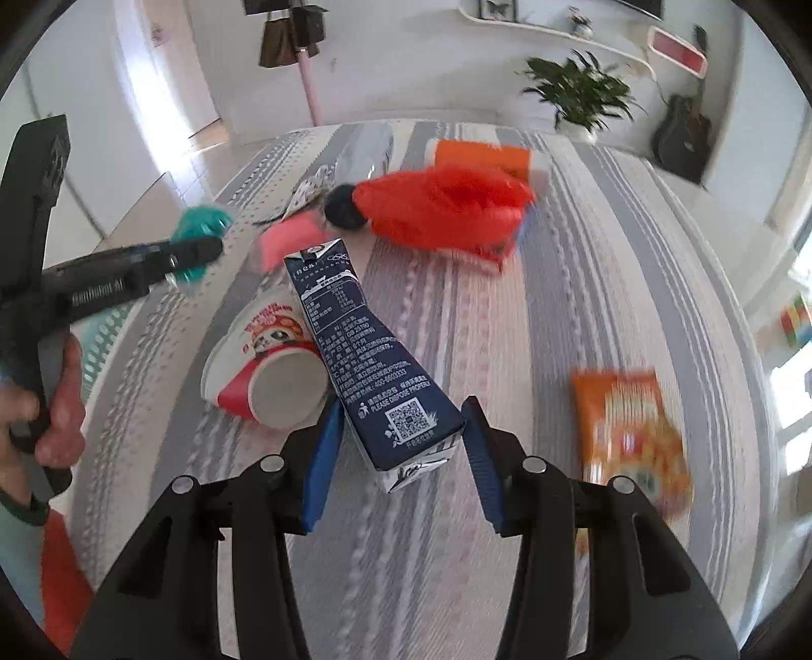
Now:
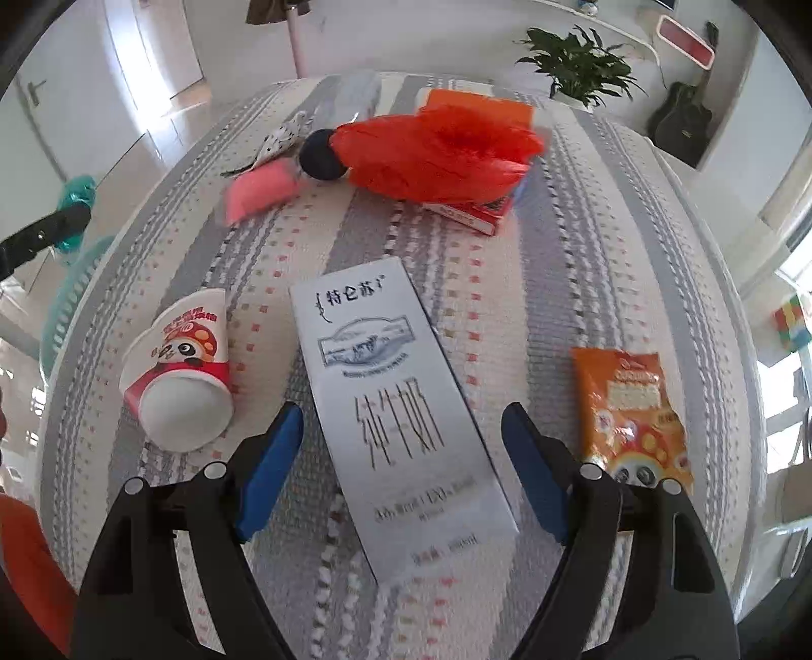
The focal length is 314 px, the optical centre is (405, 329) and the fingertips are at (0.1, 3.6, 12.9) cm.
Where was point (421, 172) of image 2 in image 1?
[433, 224]
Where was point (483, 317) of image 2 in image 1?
[492, 350]
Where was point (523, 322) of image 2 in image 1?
[527, 352]
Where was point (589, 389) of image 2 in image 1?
[587, 408]
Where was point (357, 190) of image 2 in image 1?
[378, 239]
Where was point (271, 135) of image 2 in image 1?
[298, 190]
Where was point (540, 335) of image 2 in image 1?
[542, 363]
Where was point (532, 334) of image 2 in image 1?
[535, 362]
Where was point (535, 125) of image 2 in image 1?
[534, 170]
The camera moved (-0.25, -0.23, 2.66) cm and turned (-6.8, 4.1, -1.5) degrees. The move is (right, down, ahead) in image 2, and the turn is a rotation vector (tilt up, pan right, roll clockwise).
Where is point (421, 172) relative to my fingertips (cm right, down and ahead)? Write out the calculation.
Match in image 1: (433, 224)
Lens distortion: too large to triangulate
Depth by eye ~ 15.1 cm
Right of the camera ~ 0.9 cm
Down from the camera ~ -8.3 cm
From the fingertips = (right, down, depth) - fingertips = (0.9, -8.3, 15.1) - (0.1, 3.6, 12.9) = (0.8, -11.9, 2.2) cm
Between the fingers? no
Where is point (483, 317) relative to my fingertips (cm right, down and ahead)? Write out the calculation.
Match in image 1: (492, 350)
Lens distortion: too large to triangulate
Depth by eye ~ 17.3 cm
Right of the camera = (x - centre x) * depth / focal length = (483 - 405) * 17.3 / 314 = 4.3 cm
Down from the camera = (y - centre y) * depth / focal length = (317 - 329) * 17.3 / 314 = -0.7 cm
From the fingertips = (right, down, depth) - fingertips = (4.3, -0.7, 17.3) - (0.1, 3.6, 12.9) = (4.2, -4.3, 4.4) cm
Between the fingers? no
